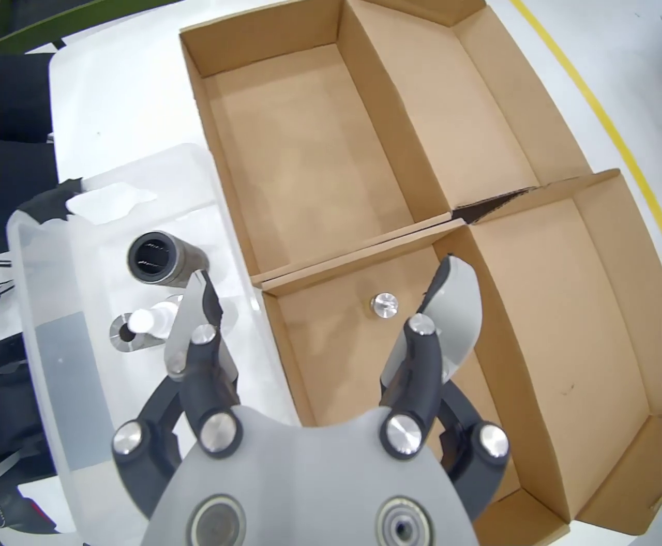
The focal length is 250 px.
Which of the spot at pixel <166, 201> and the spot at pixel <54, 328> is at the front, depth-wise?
the spot at pixel <166, 201>
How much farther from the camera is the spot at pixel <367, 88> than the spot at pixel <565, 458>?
0.102 meters
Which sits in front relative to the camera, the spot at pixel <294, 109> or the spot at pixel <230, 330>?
the spot at pixel <230, 330>
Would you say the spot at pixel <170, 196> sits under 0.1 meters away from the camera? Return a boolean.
false
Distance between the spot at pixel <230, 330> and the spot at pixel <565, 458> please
0.367 meters
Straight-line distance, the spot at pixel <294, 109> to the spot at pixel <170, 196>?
0.194 meters
